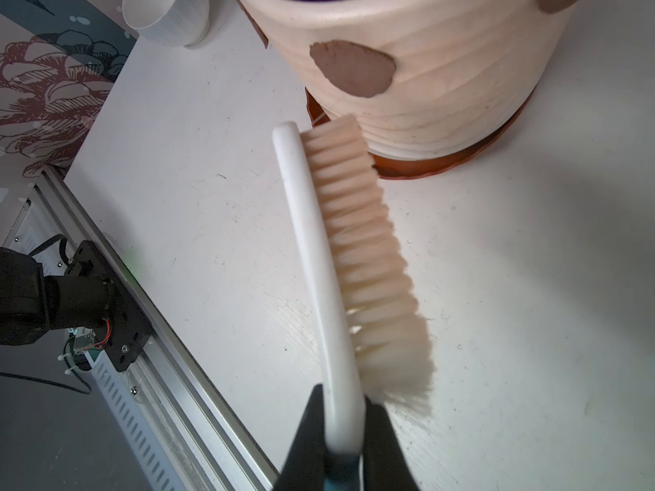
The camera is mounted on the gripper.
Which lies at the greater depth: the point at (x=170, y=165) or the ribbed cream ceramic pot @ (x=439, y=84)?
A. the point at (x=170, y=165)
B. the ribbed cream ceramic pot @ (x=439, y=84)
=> A
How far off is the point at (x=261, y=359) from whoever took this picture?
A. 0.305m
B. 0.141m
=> A
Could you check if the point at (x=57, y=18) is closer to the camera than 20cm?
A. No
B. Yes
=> A
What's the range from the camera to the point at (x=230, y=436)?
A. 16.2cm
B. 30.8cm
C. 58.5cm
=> B
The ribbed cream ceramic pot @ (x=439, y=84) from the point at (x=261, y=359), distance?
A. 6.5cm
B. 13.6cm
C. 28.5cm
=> C
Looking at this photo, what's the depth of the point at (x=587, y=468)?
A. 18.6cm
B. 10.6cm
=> A
